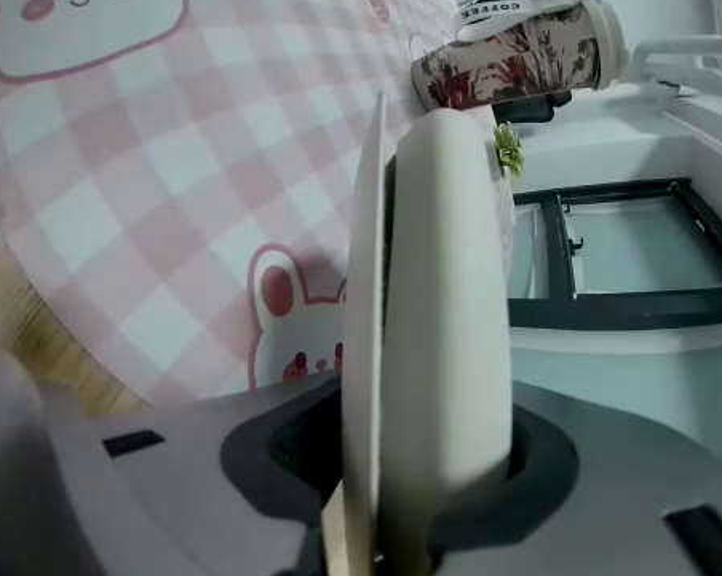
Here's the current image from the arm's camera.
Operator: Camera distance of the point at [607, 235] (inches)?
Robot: 29.1 inches
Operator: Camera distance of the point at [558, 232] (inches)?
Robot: 35.4 inches
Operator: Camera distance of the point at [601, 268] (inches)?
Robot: 27.1 inches
